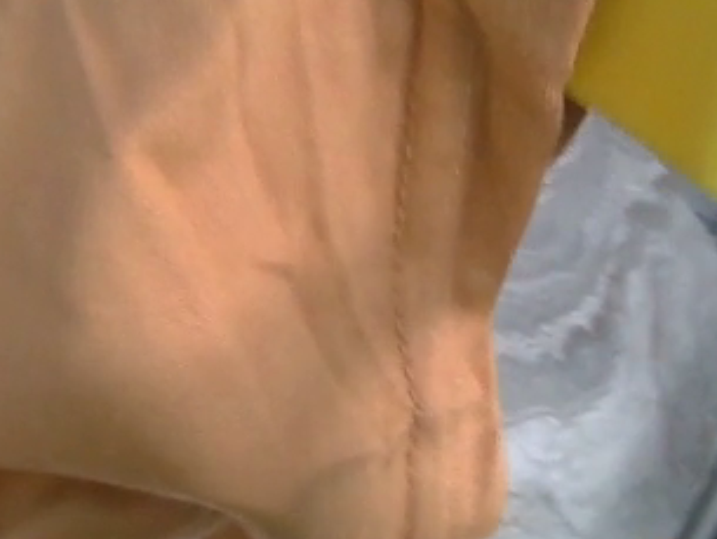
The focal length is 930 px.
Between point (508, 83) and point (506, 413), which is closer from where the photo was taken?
point (508, 83)

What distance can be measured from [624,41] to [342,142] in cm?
2.8

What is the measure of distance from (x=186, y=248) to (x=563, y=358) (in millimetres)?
391

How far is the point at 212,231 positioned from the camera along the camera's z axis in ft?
0.298

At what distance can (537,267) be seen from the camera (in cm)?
47.5

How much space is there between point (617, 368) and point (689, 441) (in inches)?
2.37

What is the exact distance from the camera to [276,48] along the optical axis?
0.086 metres

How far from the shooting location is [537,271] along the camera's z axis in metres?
0.474

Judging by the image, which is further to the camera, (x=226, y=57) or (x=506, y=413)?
(x=506, y=413)

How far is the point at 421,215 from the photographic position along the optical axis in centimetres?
10.0

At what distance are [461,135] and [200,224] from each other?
0.029 m

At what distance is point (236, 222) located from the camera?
0.300 ft

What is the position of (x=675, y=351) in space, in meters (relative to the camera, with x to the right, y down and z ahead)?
(0.177, 0.046, 0.527)

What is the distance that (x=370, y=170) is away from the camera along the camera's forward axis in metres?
0.096

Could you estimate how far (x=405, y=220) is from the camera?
100 millimetres

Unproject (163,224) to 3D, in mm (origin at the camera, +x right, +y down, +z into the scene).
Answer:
(-19, -4, 88)

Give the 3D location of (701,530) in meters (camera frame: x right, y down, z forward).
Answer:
(0.173, 0.132, 0.479)

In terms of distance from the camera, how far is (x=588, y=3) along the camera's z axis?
8.4 centimetres
